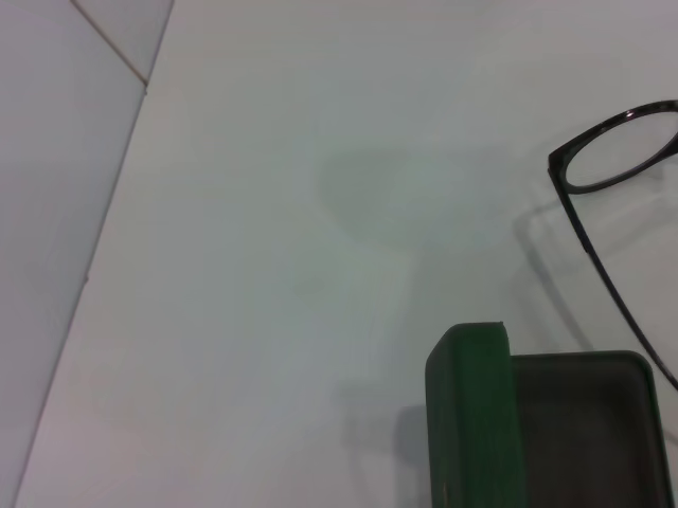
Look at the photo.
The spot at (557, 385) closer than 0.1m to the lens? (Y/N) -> N
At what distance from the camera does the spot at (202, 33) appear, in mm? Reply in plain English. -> The spot at (202, 33) appears at a camera distance of 438mm.
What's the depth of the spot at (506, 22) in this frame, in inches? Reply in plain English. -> Seen from the camera, the spot at (506, 22) lies at a depth of 14.4in.
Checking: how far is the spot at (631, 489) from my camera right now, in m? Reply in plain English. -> The spot at (631, 489) sits 0.248m from the camera.
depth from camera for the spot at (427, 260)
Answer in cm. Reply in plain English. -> The distance from the camera to the spot at (427, 260) is 32.2cm.
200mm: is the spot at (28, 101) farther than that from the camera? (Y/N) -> Y
